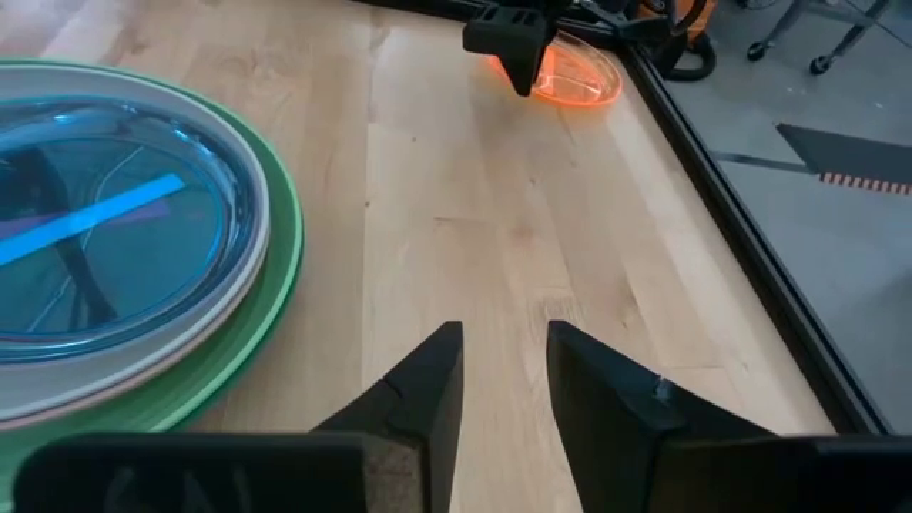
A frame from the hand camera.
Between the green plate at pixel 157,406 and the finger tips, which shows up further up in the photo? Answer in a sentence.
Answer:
The finger tips are further up in the photo.
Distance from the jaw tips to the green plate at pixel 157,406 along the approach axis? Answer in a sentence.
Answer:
Along the tool axis, the green plate at pixel 157,406 sits beyond the tool tip by 4.4 centimeters.
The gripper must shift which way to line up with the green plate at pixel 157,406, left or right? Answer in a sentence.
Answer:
Relative to the gripper, the green plate at pixel 157,406 is on the left.
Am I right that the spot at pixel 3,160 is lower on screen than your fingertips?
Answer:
No.
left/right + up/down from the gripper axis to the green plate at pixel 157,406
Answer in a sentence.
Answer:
The alignment correction needed for the green plate at pixel 157,406 in the gripper frame is 12.3 centimeters to the left and 5.5 centimeters down.
